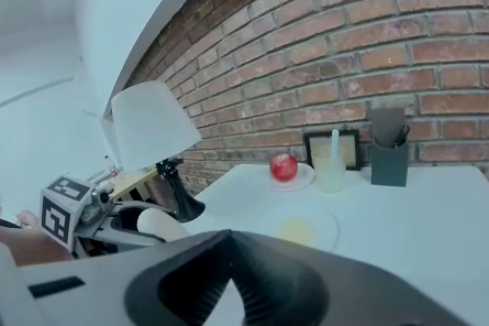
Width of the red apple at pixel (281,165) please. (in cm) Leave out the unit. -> 7.1
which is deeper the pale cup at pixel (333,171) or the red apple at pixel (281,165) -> red apple
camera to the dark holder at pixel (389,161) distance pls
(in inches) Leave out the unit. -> 11.0
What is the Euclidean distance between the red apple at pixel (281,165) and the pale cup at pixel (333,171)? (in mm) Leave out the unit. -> 131
